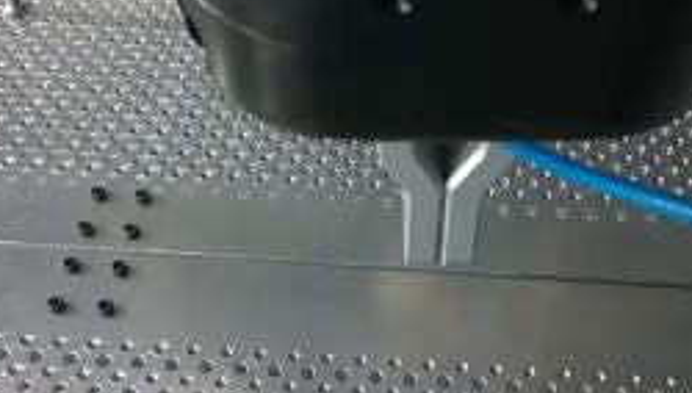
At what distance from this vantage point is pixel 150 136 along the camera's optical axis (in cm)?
62.0

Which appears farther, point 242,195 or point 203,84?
point 203,84

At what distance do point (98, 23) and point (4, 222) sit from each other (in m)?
0.213

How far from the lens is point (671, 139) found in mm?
613

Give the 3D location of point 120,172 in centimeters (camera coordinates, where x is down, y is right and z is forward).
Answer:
(-1.6, -15.8, 59.8)

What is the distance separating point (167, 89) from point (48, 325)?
215 mm

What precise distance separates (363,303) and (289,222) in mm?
81

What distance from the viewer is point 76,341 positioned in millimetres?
507

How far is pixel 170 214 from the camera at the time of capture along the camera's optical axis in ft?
1.875

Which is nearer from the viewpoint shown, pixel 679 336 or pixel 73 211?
pixel 679 336

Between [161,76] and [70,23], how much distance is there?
10.5 centimetres

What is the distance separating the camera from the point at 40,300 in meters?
0.527

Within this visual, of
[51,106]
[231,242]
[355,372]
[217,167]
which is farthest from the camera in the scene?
[51,106]

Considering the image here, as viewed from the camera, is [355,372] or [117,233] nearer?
[355,372]

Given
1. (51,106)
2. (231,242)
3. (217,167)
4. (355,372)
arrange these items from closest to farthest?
1. (355,372)
2. (231,242)
3. (217,167)
4. (51,106)

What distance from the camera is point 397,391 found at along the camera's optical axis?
1.588 ft

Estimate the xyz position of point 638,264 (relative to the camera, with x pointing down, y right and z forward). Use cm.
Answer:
(4.4, 19.0, 54.1)

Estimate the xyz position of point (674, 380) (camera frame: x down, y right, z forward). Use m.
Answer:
(0.108, 0.192, 0.486)

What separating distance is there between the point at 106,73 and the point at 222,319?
253mm

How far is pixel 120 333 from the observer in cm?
51.1

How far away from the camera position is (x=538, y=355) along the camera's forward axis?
1.634 feet

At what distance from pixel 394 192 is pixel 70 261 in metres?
0.218

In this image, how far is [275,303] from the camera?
52.5cm
